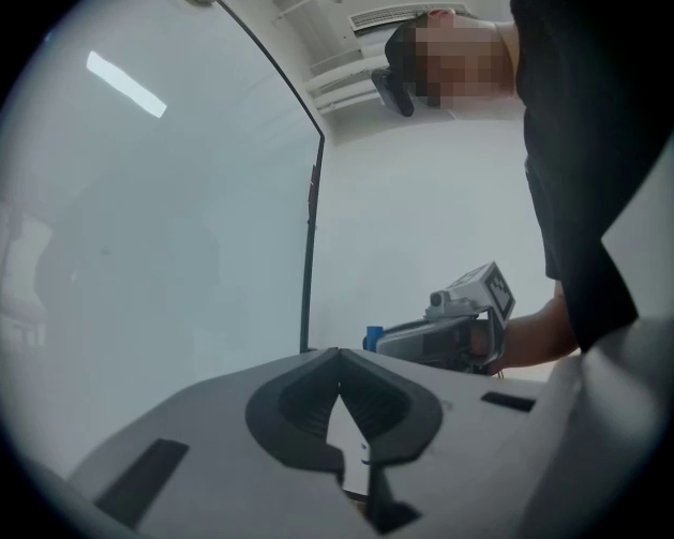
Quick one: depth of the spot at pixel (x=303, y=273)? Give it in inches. Estimated at 11.8in.
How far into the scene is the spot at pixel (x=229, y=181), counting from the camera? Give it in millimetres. 164mm.
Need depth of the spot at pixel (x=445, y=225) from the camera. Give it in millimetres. Its depth is about 744mm.
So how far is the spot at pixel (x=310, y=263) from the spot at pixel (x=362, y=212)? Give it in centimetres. I'd say 76.9cm.
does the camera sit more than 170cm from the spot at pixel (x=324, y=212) nope
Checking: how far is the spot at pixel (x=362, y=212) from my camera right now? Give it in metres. 0.968m or so.
